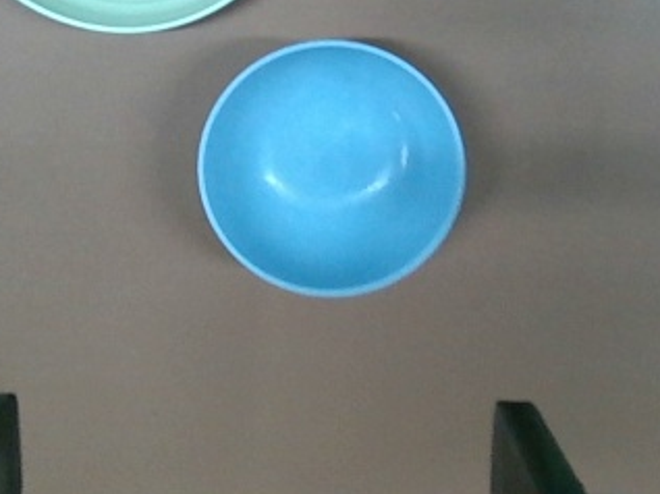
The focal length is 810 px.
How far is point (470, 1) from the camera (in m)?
0.441
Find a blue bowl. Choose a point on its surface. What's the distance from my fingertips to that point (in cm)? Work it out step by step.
Where the fingertips would meet: pixel (257, 443), depth ≈ 16.4 cm
Blue bowl: pixel (333, 165), depth ≈ 45.5 cm
Ahead = object depth − fingertip depth = 45.5 − 16.4 = 29.1 cm
Right of the fingertips ≈ 2.5 cm
Down from the fingertips ≈ -4.8 cm
Total distance = √(ahead² + right² + down²) = √(29.1² + 2.5² + (-4.8)²) = 29.6 cm
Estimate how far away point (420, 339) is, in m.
0.489
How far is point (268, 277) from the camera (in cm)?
42.2
